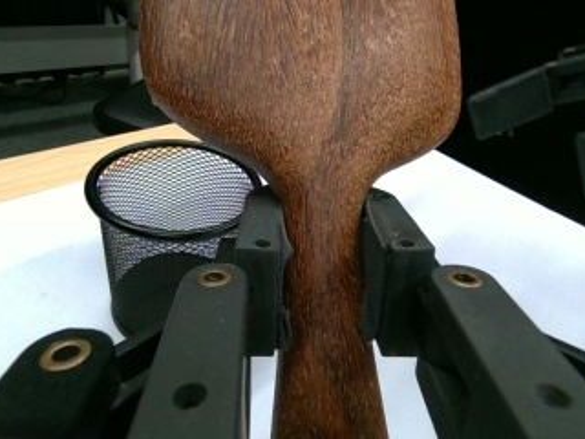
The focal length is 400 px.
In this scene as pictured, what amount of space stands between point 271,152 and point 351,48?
0.03m

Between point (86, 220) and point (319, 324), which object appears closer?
point (319, 324)

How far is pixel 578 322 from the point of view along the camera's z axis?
0.33 metres

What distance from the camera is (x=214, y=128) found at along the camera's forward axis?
8.6cm

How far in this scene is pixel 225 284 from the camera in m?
0.07

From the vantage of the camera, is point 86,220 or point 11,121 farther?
point 11,121

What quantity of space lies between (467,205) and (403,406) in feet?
0.89

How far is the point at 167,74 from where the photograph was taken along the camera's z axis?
0.278 feet

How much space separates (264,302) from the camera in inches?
3.06

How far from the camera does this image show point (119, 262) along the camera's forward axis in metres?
0.20

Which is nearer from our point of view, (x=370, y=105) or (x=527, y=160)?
(x=370, y=105)

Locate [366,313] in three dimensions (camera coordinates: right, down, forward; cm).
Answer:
(1.5, 1.9, 8.2)

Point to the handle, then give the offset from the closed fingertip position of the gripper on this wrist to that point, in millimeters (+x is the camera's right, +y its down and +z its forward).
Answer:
[326, 302], offset (-3, 15, -28)

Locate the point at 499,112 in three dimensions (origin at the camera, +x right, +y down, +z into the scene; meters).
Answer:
(0.109, -0.056, 0.208)

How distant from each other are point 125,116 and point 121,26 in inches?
35.10

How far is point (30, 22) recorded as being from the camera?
55.89 inches

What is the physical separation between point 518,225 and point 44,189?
478 millimetres

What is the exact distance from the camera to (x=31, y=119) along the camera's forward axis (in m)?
1.60
